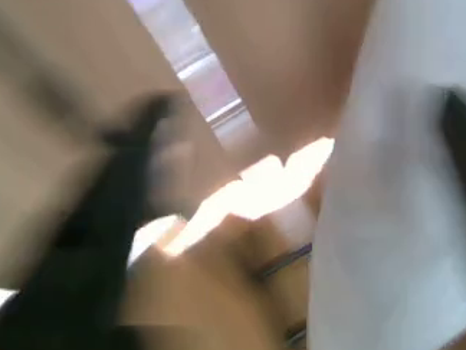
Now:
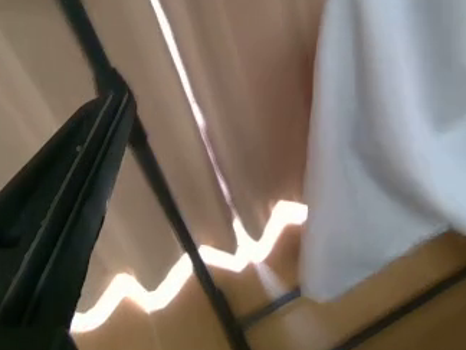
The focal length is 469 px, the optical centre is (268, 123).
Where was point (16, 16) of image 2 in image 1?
out of view
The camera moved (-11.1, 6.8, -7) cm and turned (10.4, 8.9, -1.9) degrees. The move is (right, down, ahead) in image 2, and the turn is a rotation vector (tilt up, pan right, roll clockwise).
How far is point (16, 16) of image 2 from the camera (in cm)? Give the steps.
In image 1: out of view, so can't triangulate
Depth by eye: about 57.9 cm
